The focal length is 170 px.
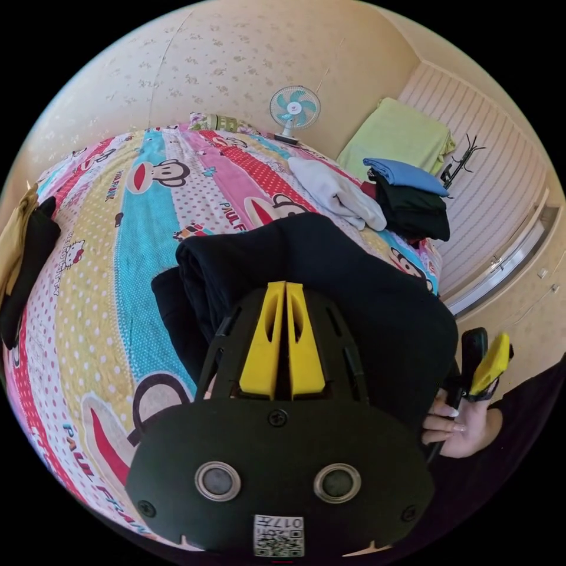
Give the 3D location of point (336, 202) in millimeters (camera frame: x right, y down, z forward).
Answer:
(142, -239, 415)

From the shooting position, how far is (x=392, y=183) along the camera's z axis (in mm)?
431

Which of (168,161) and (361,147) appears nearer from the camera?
(168,161)

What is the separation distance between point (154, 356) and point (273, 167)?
2.152ft

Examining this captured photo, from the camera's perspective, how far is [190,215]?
262mm

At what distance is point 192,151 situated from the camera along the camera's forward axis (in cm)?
44.9

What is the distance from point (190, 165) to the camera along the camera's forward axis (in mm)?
371

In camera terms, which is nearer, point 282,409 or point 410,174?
point 282,409

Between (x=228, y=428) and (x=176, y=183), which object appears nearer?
(x=228, y=428)

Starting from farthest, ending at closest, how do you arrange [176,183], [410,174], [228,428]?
[410,174] > [176,183] > [228,428]

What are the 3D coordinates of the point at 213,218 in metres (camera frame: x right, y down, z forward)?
(-0.136, -0.132, 0.281)

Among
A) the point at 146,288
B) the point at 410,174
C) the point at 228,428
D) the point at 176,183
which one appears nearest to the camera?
the point at 228,428

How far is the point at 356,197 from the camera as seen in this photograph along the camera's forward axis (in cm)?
47.4

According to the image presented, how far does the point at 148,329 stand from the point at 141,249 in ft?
0.414

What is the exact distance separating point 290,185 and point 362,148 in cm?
197.1

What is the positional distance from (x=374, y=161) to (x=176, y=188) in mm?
722

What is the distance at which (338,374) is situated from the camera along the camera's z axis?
65mm

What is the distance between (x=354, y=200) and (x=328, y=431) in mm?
541

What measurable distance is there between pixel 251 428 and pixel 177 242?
0.261 meters

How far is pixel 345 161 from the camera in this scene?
1725mm

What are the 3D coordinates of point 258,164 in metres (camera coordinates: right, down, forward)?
(-0.098, -0.450, 0.500)

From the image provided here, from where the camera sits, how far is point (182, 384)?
0.127 m

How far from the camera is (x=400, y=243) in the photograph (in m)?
0.554
